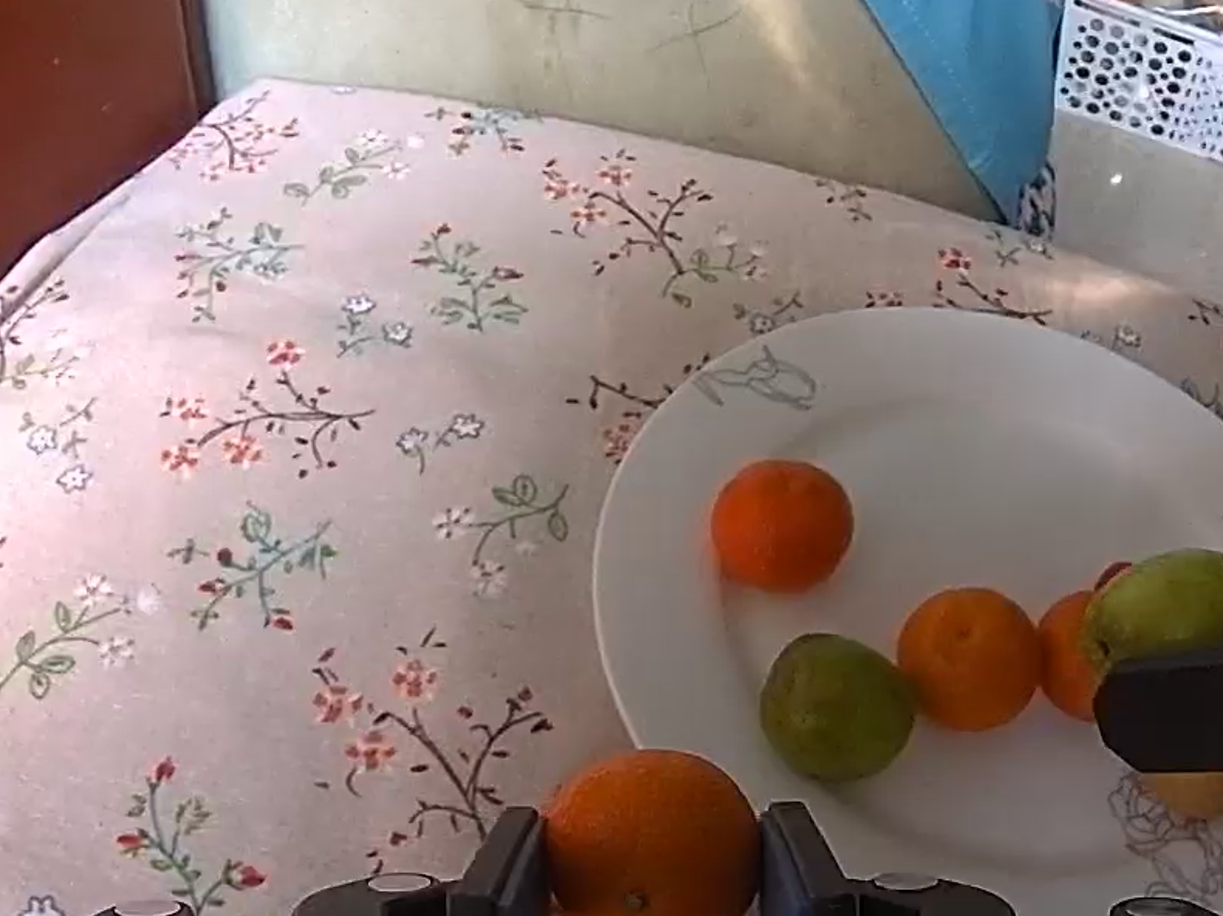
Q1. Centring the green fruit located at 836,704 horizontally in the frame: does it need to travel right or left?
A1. Left.

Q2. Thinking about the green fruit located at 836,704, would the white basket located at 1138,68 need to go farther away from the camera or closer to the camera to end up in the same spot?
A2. Closer.

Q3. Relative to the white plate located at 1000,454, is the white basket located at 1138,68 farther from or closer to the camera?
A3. Farther.

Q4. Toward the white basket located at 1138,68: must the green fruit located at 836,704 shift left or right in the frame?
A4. Right.

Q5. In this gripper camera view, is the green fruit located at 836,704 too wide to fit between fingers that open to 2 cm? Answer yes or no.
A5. Yes.

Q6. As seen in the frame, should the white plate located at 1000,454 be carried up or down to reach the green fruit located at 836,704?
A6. Down.

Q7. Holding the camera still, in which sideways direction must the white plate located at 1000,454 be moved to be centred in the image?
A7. Left.

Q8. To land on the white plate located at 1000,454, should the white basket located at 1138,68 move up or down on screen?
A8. Down.

